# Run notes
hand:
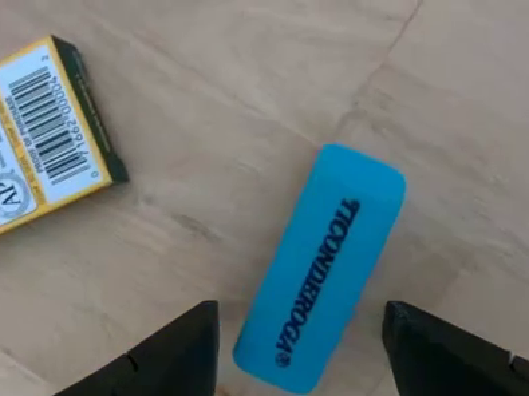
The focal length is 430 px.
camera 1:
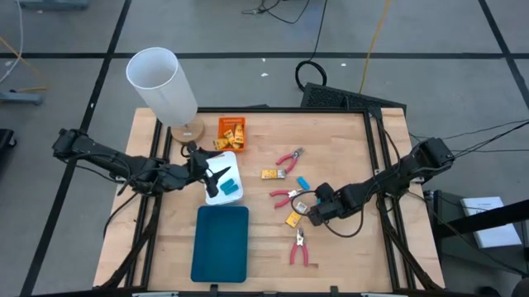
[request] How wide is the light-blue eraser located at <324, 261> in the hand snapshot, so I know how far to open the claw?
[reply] approximately 0.8 inches
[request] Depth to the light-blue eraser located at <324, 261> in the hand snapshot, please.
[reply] approximately 3.8 inches
